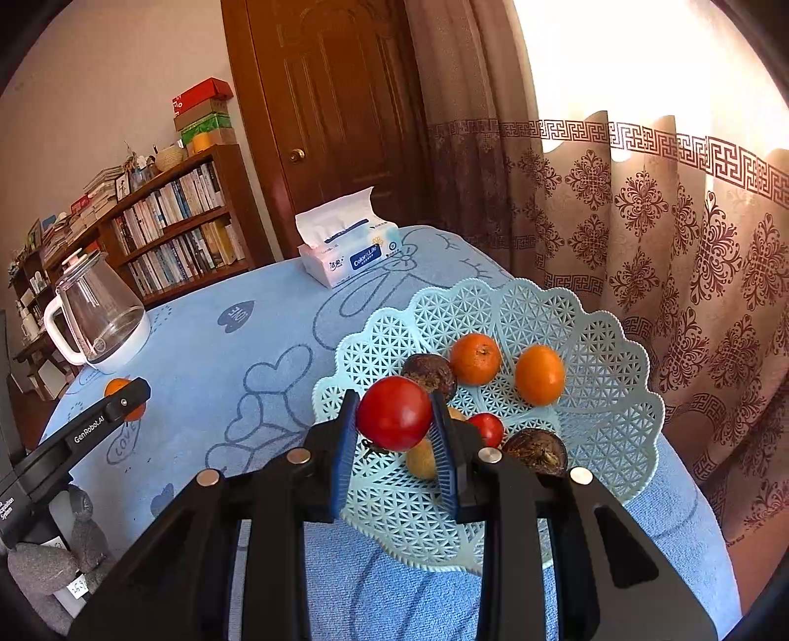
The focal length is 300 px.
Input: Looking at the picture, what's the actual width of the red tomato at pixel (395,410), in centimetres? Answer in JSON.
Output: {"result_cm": 2.7}
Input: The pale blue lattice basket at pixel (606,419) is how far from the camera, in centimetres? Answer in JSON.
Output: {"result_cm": 15.3}
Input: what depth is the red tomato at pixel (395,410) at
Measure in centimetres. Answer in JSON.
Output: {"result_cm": 10.4}
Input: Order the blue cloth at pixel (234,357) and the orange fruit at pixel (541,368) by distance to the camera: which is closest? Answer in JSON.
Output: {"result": "orange fruit"}
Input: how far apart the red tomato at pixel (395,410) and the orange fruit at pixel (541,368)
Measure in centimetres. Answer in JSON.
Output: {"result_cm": 12.8}
